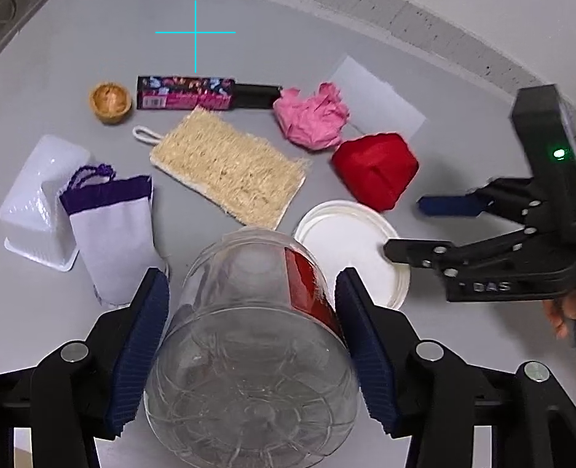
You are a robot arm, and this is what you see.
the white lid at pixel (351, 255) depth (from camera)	28.1 centimetres
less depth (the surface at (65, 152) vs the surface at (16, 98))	the surface at (65, 152)
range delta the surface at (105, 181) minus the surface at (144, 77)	-5.6 centimetres
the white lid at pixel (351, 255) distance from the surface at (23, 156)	25.7 centimetres
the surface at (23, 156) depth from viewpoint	22.4 centimetres
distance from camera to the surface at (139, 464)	17.9 centimetres
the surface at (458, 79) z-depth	49.9 centimetres
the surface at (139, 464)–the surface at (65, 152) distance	19.5 centimetres
